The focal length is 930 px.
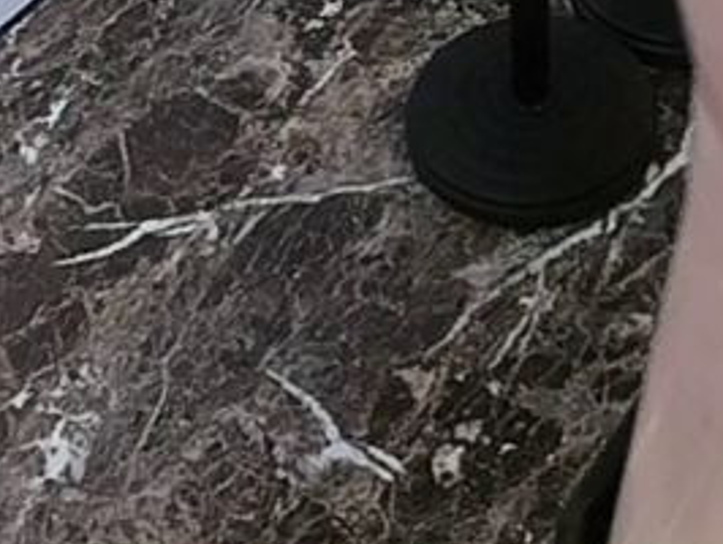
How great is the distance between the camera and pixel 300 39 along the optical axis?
47.3cm

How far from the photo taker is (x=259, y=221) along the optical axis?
41.6cm

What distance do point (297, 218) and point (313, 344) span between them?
0.208 feet

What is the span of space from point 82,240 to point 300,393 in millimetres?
138

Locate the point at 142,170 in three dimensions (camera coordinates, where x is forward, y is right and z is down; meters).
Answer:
(0.445, -0.107, -0.047)

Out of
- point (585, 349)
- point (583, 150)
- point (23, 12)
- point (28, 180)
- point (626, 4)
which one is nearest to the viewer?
point (585, 349)

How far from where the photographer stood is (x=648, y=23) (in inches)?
16.42

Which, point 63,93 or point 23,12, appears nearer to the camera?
point 63,93

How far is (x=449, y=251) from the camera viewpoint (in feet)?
1.275

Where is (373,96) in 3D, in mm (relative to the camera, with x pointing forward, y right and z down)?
(442, 5, -83)

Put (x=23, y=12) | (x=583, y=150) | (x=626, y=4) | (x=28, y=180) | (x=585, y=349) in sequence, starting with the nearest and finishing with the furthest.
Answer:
(x=585, y=349)
(x=583, y=150)
(x=626, y=4)
(x=28, y=180)
(x=23, y=12)

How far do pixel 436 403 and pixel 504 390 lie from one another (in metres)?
0.026

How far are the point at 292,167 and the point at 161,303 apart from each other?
0.087 m

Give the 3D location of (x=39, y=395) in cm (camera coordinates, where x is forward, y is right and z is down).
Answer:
(39.0, -14.0, 5.5)

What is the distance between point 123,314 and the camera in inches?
15.90

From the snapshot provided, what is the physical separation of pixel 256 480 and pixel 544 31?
8.23 inches

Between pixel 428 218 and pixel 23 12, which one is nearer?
pixel 428 218

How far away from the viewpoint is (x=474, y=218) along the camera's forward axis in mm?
393

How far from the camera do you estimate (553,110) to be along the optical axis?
0.394 metres

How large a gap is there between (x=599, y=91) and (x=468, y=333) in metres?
0.125

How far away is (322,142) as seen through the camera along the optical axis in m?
0.432

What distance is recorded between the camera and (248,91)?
18.12 inches

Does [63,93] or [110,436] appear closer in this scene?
[110,436]
